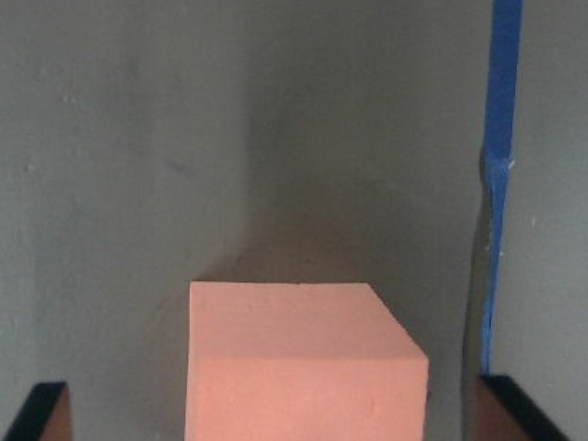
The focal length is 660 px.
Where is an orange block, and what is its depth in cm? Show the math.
Location: (308, 380)
Edge pixels: (187, 388), (426, 388)
Size in pixels = 426 - 187 = 239 px
True size ≈ 6.1 cm
Depth = focal length · true size / size in pixels = 660 · 6.1 / 239 = 16.8 cm
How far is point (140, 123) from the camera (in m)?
0.216
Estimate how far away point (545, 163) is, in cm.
22.6
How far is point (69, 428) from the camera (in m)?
0.145
